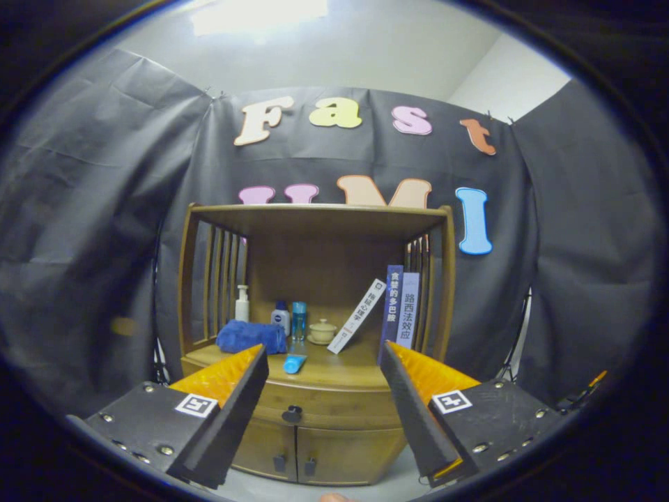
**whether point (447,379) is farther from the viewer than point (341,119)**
No

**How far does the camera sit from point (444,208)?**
40.5 cm

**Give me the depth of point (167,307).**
65.4 cm

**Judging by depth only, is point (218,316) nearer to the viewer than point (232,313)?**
Yes

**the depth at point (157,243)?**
69.0 cm

